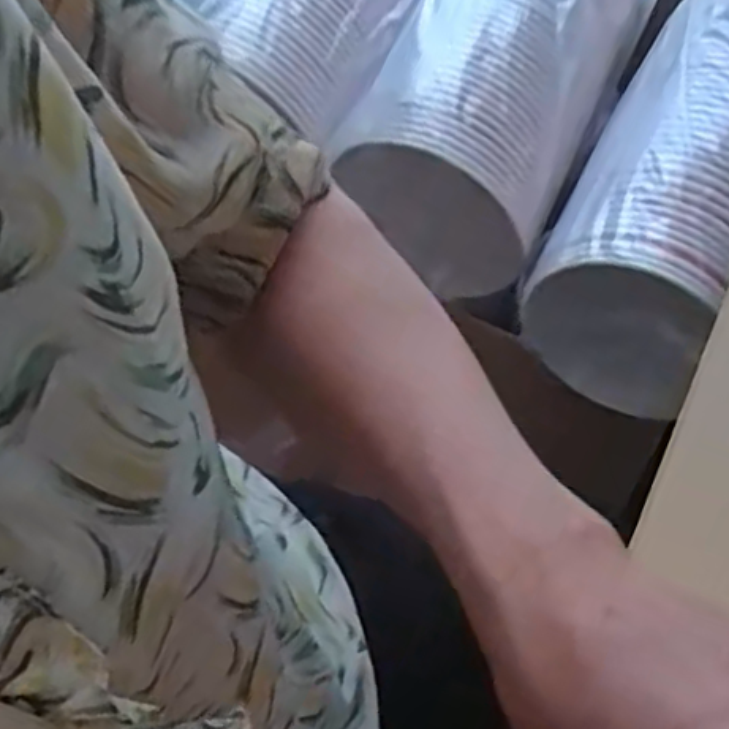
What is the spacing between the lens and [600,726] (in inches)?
7.76

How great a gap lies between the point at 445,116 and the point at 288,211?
36.8 centimetres

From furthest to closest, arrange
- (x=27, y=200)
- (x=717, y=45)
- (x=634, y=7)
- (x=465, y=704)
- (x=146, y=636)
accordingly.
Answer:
(x=634, y=7), (x=717, y=45), (x=465, y=704), (x=146, y=636), (x=27, y=200)

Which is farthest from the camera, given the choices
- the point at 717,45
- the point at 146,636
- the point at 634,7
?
the point at 634,7

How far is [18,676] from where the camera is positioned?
0.687ft

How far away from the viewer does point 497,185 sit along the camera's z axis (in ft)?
2.125

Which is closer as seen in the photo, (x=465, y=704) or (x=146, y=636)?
(x=146, y=636)

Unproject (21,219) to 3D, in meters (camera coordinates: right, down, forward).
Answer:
(-0.071, -0.029, 0.206)

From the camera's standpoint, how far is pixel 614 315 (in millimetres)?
625

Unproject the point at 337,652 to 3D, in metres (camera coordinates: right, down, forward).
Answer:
(-0.014, 0.157, 0.471)

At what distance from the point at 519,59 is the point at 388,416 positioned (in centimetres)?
49.2

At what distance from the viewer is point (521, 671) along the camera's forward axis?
0.214 metres

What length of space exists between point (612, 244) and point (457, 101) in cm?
16.5

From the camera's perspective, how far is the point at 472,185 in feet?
2.100

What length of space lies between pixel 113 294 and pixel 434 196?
47.6 cm

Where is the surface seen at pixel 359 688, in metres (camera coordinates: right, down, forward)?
(-0.002, 0.180, 0.476)

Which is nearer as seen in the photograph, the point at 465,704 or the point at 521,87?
the point at 465,704

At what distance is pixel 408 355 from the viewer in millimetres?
314

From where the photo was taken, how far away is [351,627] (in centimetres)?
48.7

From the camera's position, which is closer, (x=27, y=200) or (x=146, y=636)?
(x=27, y=200)

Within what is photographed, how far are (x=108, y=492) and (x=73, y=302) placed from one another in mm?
47

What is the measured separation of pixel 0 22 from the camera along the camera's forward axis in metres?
0.200

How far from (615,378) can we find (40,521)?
51.6 cm
